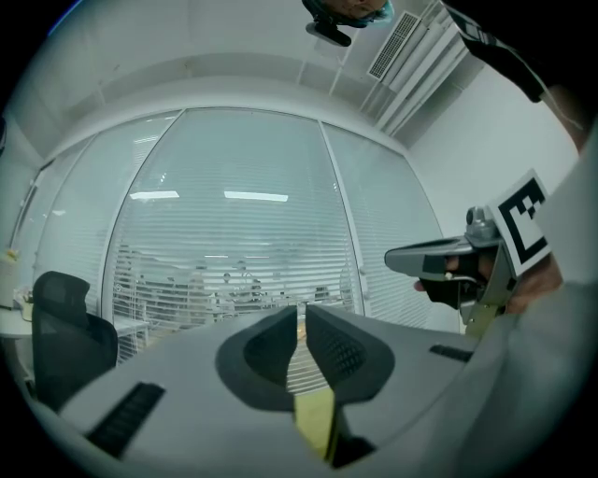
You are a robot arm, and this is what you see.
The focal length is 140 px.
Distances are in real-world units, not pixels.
Between the spot at (x=385, y=143) and the spot at (x=405, y=169), the distance is 35.5 centimeters.
The spot at (x=309, y=214) appears at a camera distance of 59.8 centimeters.
The depth at the spot at (x=385, y=143) is 116.9 centimeters.
The distance separating the spot at (x=253, y=242) and the spot at (x=226, y=210) is roughly 16.7 centimeters.
Between the spot at (x=365, y=215) and the spot at (x=253, y=242), the one that lies farther from the camera is the spot at (x=365, y=215).
